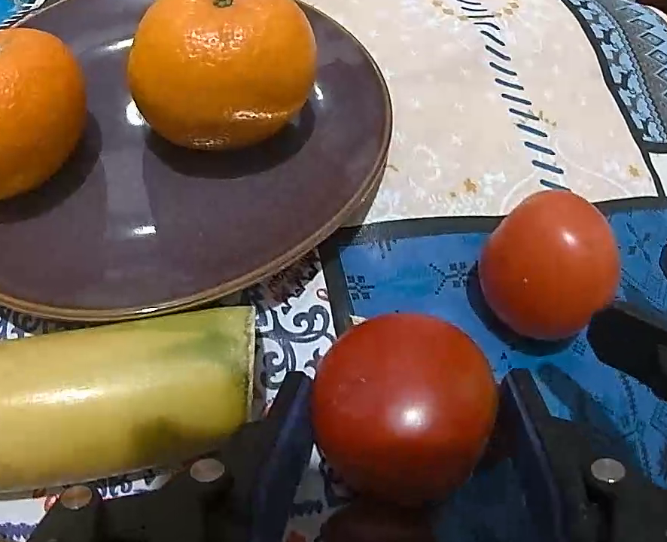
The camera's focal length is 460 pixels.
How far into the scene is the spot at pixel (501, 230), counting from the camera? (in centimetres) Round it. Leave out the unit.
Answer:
14
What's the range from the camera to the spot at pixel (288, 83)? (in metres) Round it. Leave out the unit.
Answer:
0.14
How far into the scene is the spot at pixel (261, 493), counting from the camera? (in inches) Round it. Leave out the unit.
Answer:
3
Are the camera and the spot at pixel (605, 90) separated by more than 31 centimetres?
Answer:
Nope
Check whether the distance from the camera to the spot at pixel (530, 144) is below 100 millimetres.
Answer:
Nope
